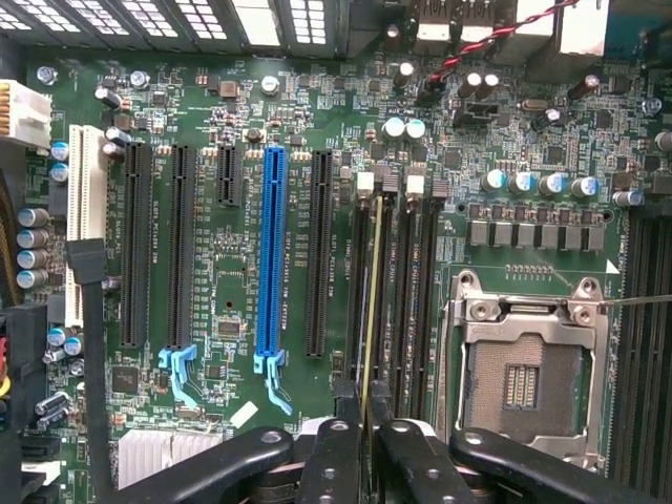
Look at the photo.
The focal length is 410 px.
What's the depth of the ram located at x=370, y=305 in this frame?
It's 182 millimetres away.
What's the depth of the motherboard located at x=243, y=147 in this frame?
It's 186 millimetres away.
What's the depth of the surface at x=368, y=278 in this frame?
It's 185 millimetres away.
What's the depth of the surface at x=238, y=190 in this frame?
It's 182 millimetres away.
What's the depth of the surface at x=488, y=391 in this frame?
It's 187 millimetres away.
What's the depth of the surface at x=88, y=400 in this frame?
It's 182 millimetres away.
